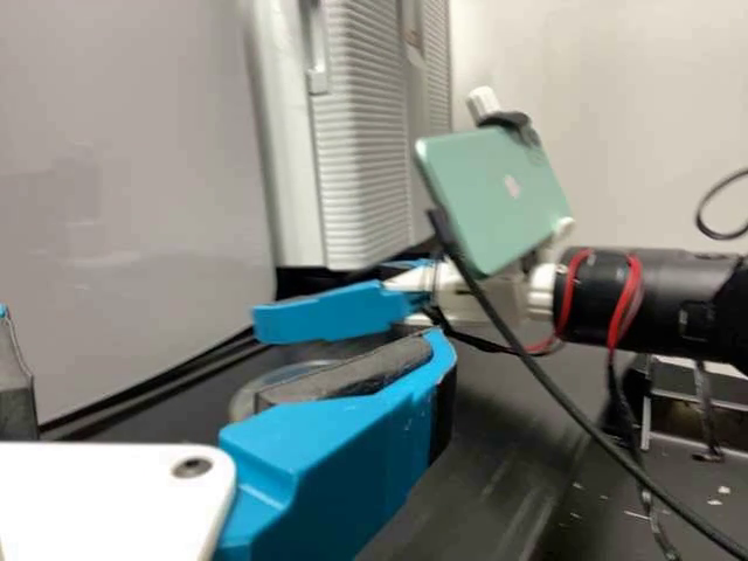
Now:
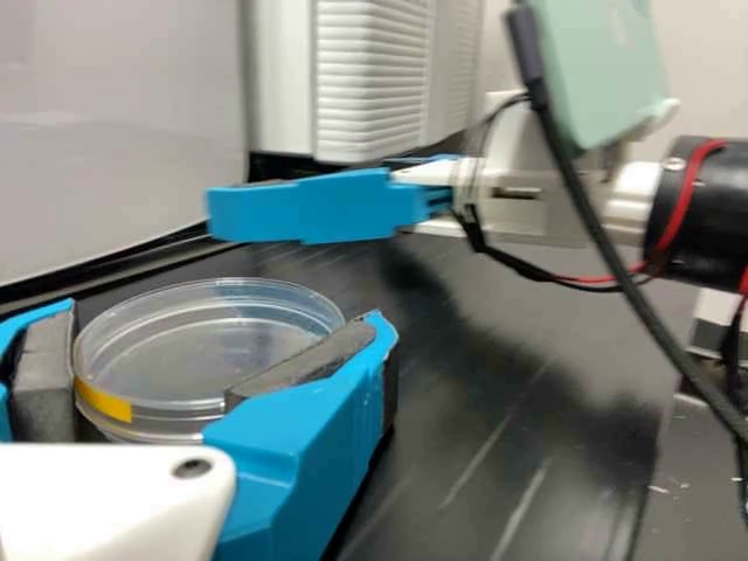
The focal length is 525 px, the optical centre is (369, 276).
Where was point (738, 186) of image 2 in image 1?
[600, 281]
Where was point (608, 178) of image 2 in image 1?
[527, 278]
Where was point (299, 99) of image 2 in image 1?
[312, 226]
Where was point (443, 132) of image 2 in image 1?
[431, 230]
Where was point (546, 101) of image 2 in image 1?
[454, 254]
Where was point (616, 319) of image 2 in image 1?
[562, 375]
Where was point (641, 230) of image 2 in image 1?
[550, 312]
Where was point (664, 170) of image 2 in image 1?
[556, 272]
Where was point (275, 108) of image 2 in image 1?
[293, 233]
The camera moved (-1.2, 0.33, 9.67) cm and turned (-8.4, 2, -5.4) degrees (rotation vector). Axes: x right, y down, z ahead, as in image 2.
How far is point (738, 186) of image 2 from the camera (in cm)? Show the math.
In image 1: (600, 281)
Lens distortion: small
With the camera's turn undone = (600, 281) rotated by (8.4, -2, 5.4) degrees = (582, 225)
Shift in x = 582 − 738 = -156 px
Pixels from centre = 582 − 369 = 213 px
Depth = (focal length × move right − pixels from centre × move ahead) / shift = (525 × (-1.2) − 213 × 9.67) / (-156) = (-630 − 2059.71) / (-156) = -2689.71 / (-156) = 17.2 cm
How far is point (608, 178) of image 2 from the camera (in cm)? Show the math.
In image 1: (527, 278)
Lens distortion: small
With the camera's turn undone = (527, 278) rotated by (8.4, -2, 5.4) degrees = (511, 215)
Shift in x = 511 − 608 = -97 px
Pixels from centre = 511 − 369 = 142 px
Depth = (focal length × move right − pixels from centre × move ahead) / shift = (525 × (-1.2) − 142 × 9.67) / (-97) = (-630 − 1373.14) / (-97) = -2003.14 / (-97) = 20.7 cm
